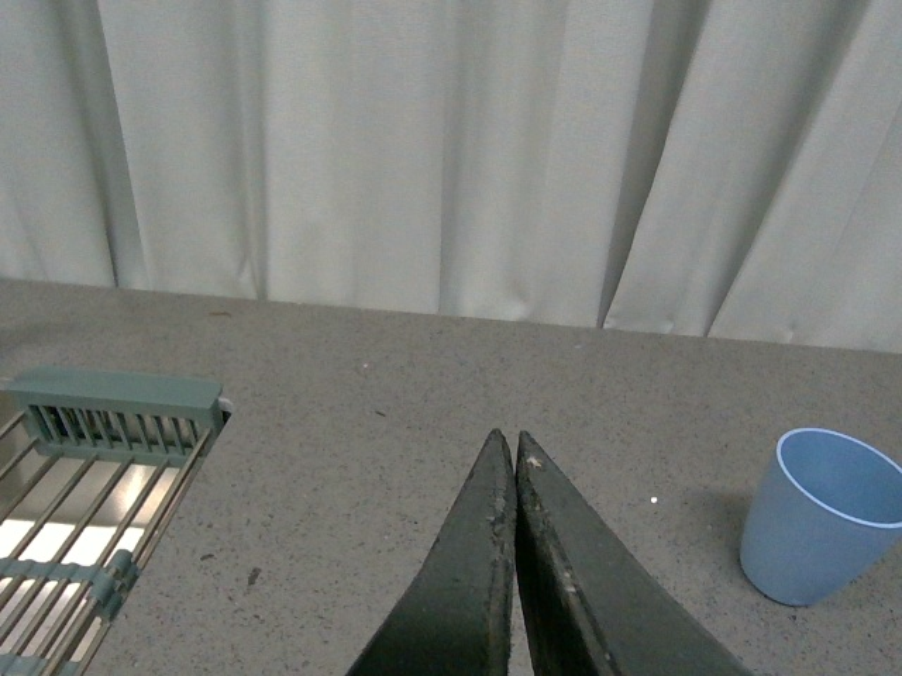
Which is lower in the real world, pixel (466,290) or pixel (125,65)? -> pixel (466,290)
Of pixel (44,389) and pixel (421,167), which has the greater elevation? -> pixel (421,167)
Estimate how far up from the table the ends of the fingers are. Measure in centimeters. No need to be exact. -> 27 centimeters
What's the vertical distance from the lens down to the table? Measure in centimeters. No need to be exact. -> 34 centimeters
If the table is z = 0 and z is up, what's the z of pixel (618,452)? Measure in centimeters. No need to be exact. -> 0 centimeters
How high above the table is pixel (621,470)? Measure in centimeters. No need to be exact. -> 0 centimeters
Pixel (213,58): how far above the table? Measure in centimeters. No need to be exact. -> 26 centimeters
